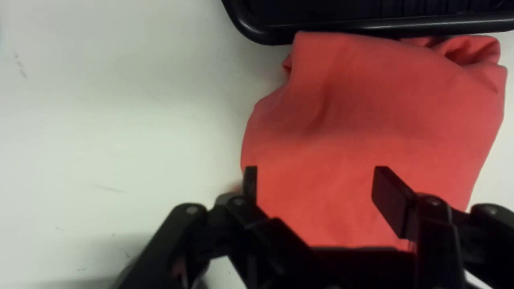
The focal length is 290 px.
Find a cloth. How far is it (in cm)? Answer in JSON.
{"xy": [388, 102], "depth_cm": 19.3}
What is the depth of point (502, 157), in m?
0.28
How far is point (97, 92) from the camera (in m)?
0.27
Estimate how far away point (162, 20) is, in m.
0.25
